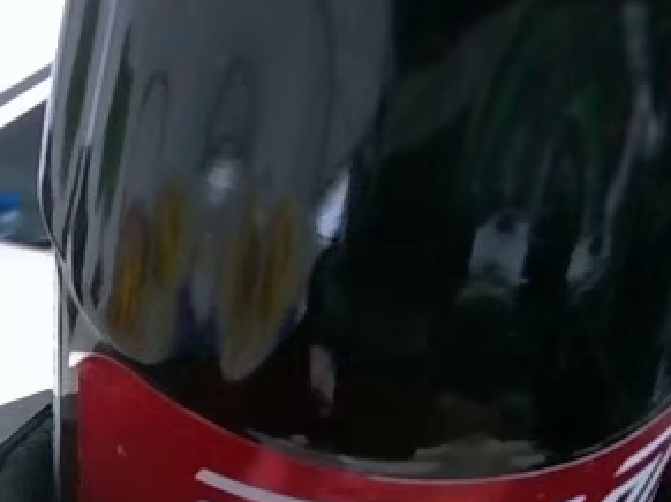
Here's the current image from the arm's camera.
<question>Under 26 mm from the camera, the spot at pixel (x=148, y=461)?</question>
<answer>No</answer>
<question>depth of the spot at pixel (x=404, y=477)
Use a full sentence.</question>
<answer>The distance from the camera to the spot at pixel (x=404, y=477) is 5.8 cm.</answer>
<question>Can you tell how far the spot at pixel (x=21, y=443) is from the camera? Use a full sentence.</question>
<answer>The spot at pixel (x=21, y=443) lies at roughly 7.7 cm from the camera.</answer>
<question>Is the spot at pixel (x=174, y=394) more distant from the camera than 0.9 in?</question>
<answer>Yes</answer>
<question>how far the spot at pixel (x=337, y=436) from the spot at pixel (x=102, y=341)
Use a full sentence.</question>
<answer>In the real scene, the spot at pixel (x=337, y=436) and the spot at pixel (x=102, y=341) are separated by 1.8 cm, point to point.</answer>
